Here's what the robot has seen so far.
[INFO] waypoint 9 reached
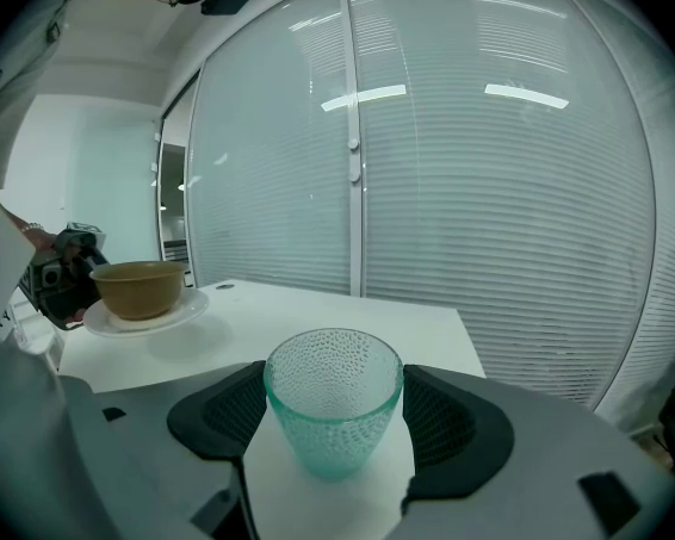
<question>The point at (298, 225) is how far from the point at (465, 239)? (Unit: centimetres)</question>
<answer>53.4</answer>
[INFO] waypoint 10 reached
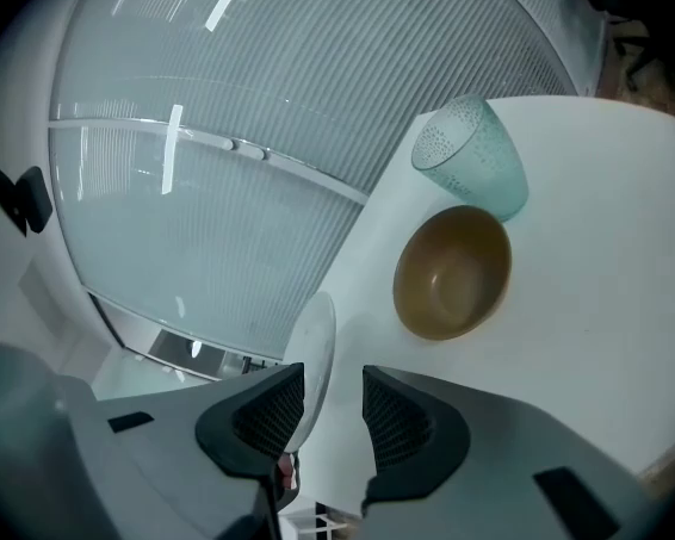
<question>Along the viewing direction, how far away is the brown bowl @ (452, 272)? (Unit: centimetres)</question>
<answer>18.0</answer>
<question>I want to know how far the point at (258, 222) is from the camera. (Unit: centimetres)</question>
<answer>60.2</answer>
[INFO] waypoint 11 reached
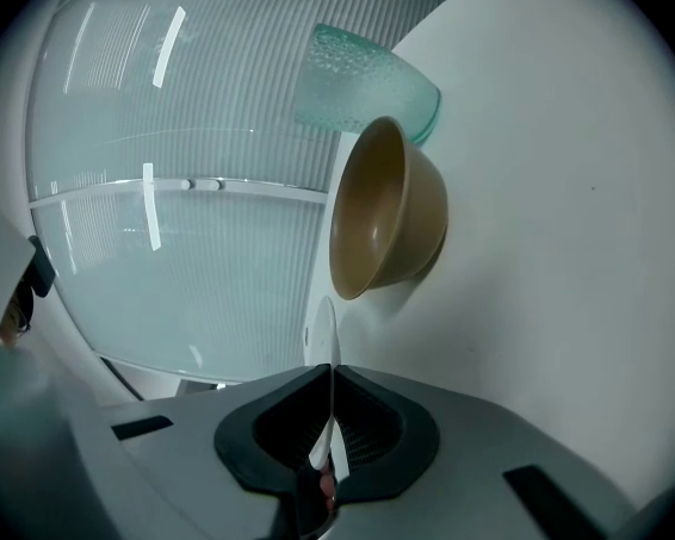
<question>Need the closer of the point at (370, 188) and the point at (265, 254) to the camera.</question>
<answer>point at (370, 188)</answer>
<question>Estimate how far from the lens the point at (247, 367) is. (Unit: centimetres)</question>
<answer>94.6</answer>
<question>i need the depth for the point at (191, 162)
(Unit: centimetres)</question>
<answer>41.9</answer>
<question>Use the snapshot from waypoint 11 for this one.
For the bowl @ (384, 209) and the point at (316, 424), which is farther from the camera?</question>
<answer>bowl @ (384, 209)</answer>
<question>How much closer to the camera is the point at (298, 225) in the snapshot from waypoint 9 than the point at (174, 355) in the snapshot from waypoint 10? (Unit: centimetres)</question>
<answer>95.9</answer>
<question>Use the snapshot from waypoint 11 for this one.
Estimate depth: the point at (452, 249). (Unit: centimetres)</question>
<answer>10.3</answer>
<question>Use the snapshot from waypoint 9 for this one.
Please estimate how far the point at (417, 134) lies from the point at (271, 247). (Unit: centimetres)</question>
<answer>64.5</answer>
